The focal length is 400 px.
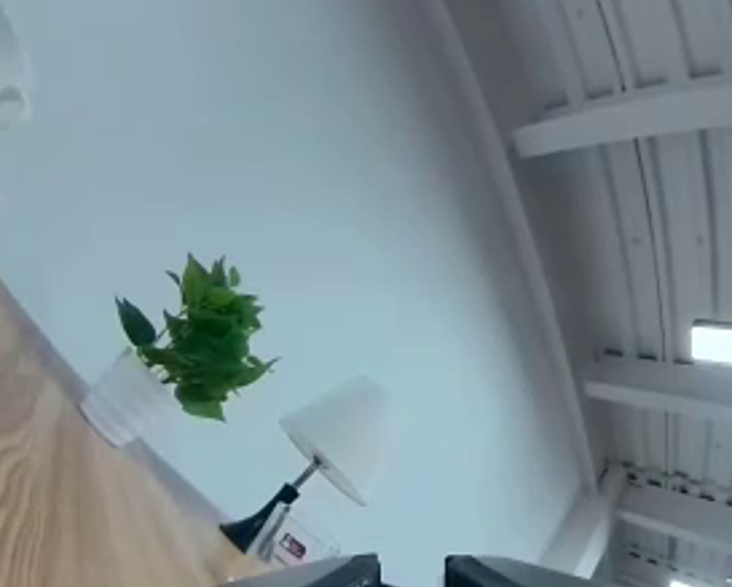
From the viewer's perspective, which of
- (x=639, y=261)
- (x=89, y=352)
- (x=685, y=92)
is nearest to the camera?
(x=89, y=352)

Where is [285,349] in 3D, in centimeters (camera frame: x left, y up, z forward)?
(27.8, -19.1, 137.6)

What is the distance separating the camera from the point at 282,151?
1.358 m

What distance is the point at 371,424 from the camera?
2.155 feet

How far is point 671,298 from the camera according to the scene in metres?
1.991

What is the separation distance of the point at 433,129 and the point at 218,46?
0.931 metres

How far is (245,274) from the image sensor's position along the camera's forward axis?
1.296 m

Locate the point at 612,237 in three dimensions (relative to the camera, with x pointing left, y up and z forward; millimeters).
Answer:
(-1397, 352, 2083)

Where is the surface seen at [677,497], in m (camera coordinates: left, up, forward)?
(-2.502, -1.595, 2.463)

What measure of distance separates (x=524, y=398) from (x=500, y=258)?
2.676ft

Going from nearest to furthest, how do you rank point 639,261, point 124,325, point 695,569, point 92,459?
point 92,459 < point 124,325 < point 639,261 < point 695,569

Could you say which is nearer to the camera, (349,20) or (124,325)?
(124,325)

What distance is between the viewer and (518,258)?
2.084 metres

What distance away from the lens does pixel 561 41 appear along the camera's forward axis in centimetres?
170.8

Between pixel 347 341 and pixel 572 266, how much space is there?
1.500 m

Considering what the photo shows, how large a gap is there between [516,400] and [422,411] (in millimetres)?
701

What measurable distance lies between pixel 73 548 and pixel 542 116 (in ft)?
7.424

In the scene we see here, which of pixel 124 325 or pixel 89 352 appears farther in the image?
pixel 89 352

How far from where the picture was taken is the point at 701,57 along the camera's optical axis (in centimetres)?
131.2

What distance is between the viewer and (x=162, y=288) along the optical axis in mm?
1152

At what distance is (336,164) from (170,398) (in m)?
1.172

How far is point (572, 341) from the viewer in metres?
2.251
